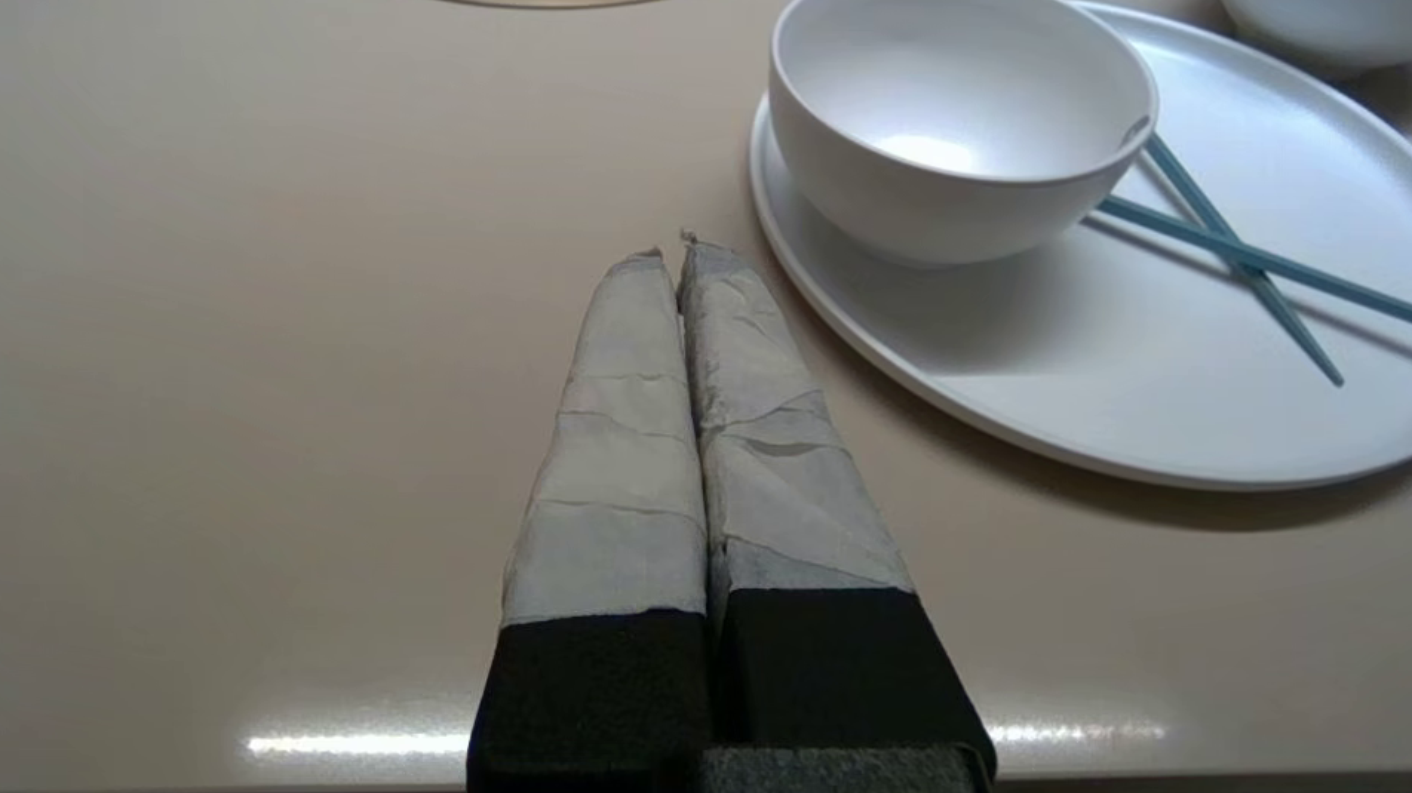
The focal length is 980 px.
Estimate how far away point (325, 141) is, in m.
0.374
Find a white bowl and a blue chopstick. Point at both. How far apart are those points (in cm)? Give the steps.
White bowl: at (961, 95), depth ≈ 33.7 cm
Blue chopstick: at (1251, 258), depth ≈ 31.3 cm
Difference across the image ≈ 10.4 cm
Depth difference = 33.7 - 31.3 = 2.4 cm
Total distance = √(difference across the image² + depth difference²) = √(10.4² + 2.4²) = 10.7 cm
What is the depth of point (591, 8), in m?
0.439
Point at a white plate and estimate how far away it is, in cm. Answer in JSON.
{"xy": [1093, 347], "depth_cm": 30.1}
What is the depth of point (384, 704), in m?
0.233
